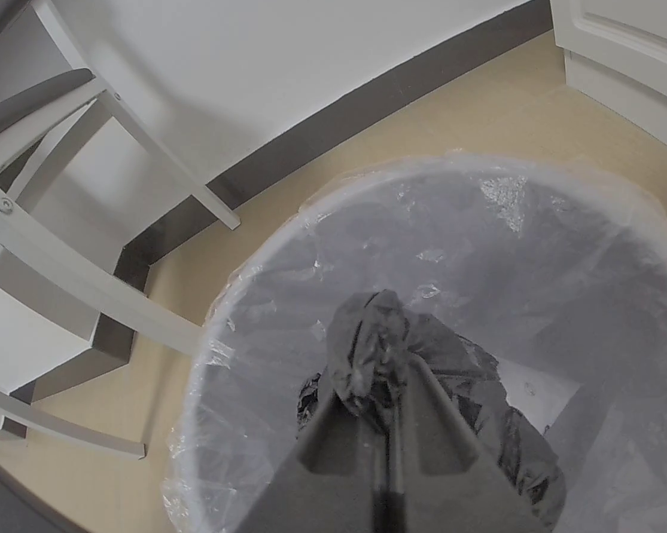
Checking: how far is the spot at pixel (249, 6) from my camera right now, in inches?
16.1 inches
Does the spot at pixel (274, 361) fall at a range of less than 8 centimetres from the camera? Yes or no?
no
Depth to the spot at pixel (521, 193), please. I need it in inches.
4.8 inches
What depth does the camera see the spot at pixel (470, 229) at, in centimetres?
15.0 centimetres
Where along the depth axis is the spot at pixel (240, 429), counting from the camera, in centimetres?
16.1 centimetres
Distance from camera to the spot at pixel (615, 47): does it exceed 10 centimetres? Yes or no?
yes
